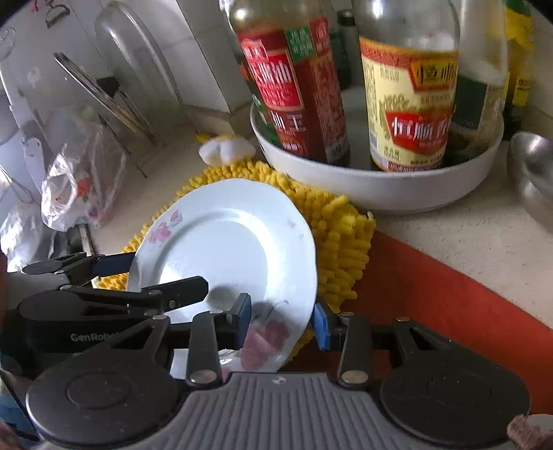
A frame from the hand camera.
does the plastic bag at 76,183 sit closer to the lens than the red mat at 432,294 does
Write 1 for yes and 0 for no.
0
What depth does the camera see the spot at pixel 119,82 at in centimeters?
30.2 centimetres.
The spot at pixel 320,283 closer than the spot at pixel 158,140? Write 1 for yes and 0 for no.
1
Guess how far the spot at pixel 421,278 is from the lens. In centimeters, please.
17.7 centimetres.
The spot at pixel 312,274 is less than 26 centimetres from camera, true? Write 1 for yes and 0 for no.
1
How far does the spot at pixel 264,179 lie from the point of view of this shot in centimeters?
25.1 centimetres.
Does the gap between the lens and the spot at pixel 152,161 exceed 28 centimetres? Write 1 for yes and 0 for no.
1
Length of the straight line joining the plastic bag at 76,183 and the red mat at 432,294 in centimeters?
40.1 centimetres.
